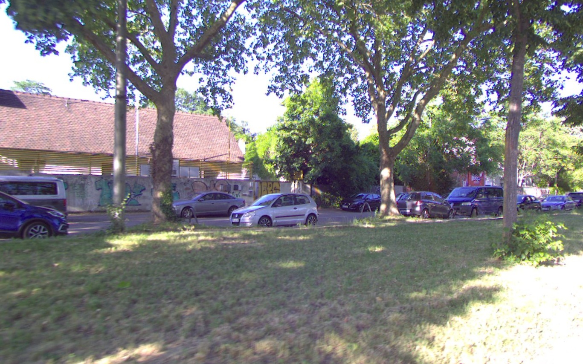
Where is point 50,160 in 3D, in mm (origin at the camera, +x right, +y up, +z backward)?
(-13814, 1225, -23795)

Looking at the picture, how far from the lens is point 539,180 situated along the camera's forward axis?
219 ft

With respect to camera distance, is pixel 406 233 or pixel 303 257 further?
pixel 406 233

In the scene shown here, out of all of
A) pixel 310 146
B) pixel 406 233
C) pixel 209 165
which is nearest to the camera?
pixel 406 233

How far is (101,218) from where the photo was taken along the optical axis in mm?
21007

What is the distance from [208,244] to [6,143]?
19671 mm

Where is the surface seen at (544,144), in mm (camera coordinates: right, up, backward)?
(32598, 4604, -56066)

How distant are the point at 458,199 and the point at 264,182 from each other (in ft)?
42.9

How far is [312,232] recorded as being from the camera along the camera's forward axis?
36.7 ft

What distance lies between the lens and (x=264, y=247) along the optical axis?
27.7ft

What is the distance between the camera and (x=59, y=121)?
25.5 meters

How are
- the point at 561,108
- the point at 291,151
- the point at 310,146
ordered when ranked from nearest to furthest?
the point at 561,108, the point at 310,146, the point at 291,151

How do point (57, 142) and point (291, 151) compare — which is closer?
point (57, 142)

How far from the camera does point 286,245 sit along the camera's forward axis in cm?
888

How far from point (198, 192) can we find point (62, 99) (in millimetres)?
11520

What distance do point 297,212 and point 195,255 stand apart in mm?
9518

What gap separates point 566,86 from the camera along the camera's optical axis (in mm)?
17944

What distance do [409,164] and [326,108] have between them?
10.6 m

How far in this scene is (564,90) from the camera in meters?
19.7

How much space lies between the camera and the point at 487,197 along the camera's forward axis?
25.3 metres

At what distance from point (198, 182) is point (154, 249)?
1963 cm

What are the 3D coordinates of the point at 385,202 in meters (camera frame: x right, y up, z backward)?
(4.50, -0.94, -20.54)

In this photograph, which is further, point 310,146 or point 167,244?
point 310,146
